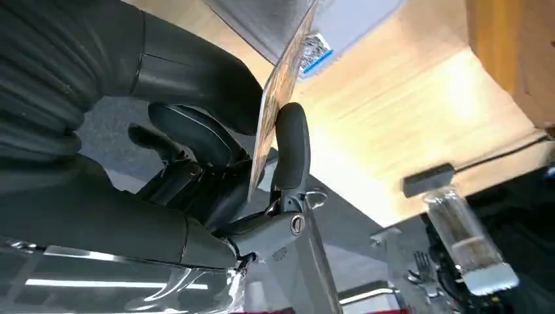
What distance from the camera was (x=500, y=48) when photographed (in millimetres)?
218

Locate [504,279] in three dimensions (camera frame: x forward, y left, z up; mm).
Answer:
(402, -326, -172)

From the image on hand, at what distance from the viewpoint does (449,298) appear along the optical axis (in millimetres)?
1644

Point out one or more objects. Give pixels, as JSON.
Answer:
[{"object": "card", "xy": [280, 98]}, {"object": "grey box", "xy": [262, 23]}]

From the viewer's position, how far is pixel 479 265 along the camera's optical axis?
16.33 inches

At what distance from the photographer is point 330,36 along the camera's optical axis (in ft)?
0.734

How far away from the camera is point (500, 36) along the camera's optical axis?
0.686ft

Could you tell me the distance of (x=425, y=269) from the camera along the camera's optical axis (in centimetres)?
172.4

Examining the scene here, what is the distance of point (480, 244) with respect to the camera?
0.429 meters

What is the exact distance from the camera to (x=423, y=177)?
425mm
